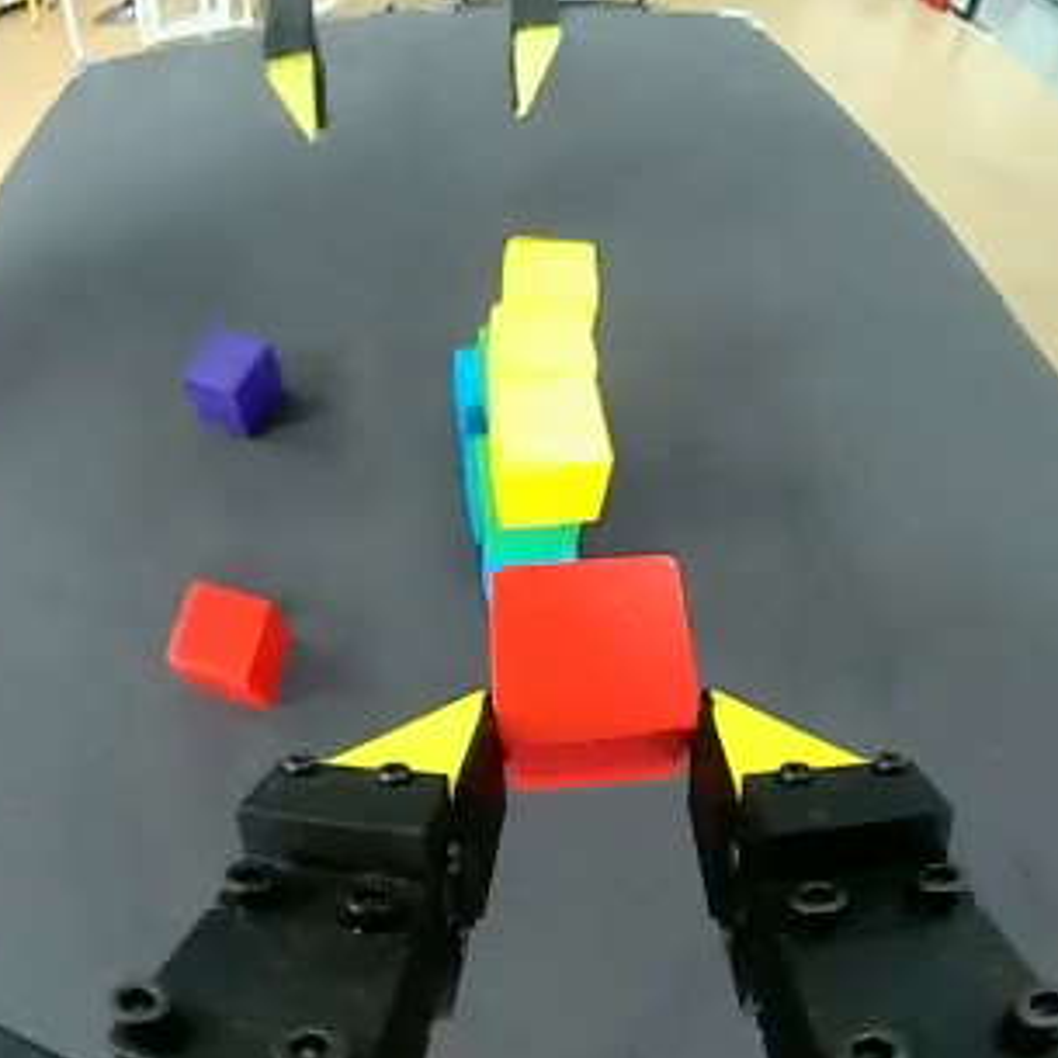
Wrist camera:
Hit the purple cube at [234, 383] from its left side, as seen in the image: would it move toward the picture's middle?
yes

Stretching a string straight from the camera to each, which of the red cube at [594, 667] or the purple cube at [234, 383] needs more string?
the purple cube

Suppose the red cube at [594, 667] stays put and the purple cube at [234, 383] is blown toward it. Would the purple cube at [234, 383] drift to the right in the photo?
yes

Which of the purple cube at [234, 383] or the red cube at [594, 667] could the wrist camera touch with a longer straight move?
the purple cube

